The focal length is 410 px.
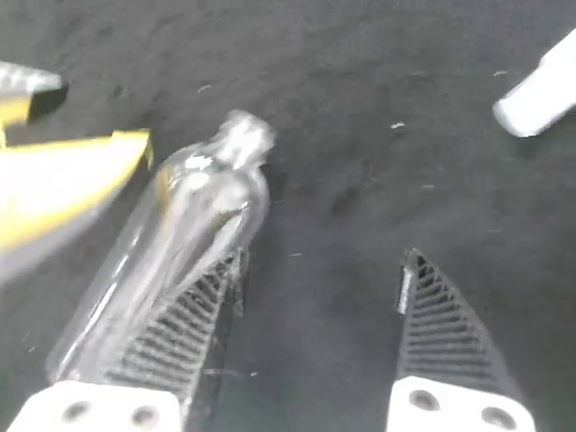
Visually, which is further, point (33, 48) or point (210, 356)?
point (33, 48)

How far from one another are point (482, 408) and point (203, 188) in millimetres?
104

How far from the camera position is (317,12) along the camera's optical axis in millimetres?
169

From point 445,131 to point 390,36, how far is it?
1.72 inches

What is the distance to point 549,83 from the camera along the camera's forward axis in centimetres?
15.0

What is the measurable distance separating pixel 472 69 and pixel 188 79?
0.114 meters

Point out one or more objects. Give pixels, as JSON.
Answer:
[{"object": "bottle", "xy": [179, 234]}]

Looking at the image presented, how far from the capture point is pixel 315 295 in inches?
6.46

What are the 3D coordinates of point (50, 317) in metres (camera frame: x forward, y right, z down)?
(0.174, -0.100, 0.043)

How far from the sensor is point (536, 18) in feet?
0.529

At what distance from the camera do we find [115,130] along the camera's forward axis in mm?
175

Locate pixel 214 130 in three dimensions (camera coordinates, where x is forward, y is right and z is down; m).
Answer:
(0.171, -0.031, -0.036)

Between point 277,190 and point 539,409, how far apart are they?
0.127 m

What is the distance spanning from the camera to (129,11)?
17.6cm

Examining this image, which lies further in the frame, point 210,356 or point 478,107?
point 478,107

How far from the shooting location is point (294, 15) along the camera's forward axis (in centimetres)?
17.0

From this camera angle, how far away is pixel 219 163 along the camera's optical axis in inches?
5.82
